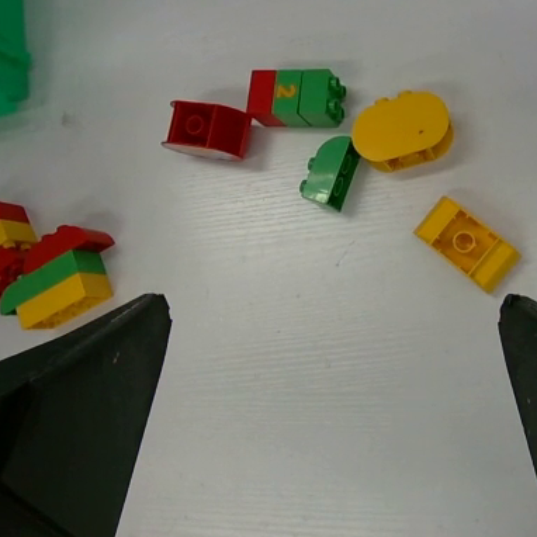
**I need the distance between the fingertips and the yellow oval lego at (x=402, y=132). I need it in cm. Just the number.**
22.1

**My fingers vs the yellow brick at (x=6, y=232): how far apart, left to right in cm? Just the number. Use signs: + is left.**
+25.9

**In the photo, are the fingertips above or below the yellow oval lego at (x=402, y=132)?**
Below

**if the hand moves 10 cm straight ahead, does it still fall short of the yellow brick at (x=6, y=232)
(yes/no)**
Yes

